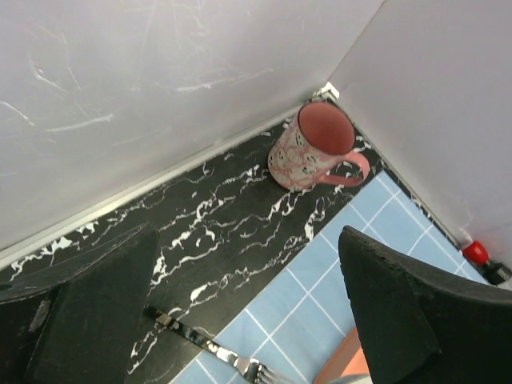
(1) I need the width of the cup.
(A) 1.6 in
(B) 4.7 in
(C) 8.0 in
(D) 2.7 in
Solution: B
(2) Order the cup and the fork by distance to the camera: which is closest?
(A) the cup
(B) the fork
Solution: B
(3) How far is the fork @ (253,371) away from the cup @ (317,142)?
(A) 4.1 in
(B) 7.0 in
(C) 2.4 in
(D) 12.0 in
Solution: D
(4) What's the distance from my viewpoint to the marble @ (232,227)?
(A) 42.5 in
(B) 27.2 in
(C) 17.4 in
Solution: C
